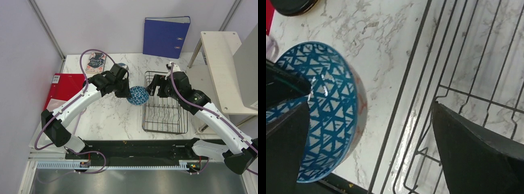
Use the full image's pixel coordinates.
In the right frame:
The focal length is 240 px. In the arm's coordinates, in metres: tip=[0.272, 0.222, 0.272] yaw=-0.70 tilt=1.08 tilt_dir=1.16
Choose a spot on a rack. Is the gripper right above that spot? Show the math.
Rack: at (418, 44)
Where the gripper would land: (449, 108)
Gap right in the image ≈ -0.045 m
Gap up in the image ≈ 0.109 m
Image right, in the arm's axes = (cos(yaw), sin(yaw)) = (cos(-0.70), sin(-0.70)) = (0.765, -0.644)
Image up, in the arm's axes = (-sin(yaw), cos(yaw)) = (0.644, 0.765)
Move = gap right × image right + gap up × image up = -0.045 × (0.765, -0.644) + 0.109 × (0.644, 0.765) = (0.036, 0.112) m
Goal = tip + move = (0.272, 0.222) + (0.036, 0.112) = (0.308, 0.334) m
Length of the move = √(0.036² + 0.112²) = 0.118 m
Lined up (within 0.02 m)? 0.118 ≥ 0.02, so no
